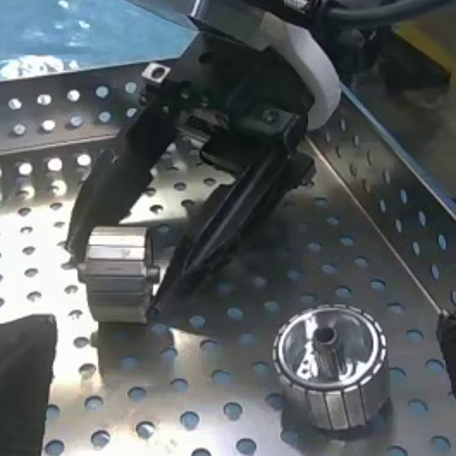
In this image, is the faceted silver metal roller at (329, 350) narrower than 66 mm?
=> Yep.
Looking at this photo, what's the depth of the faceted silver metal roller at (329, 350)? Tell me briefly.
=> Close to 206 mm.
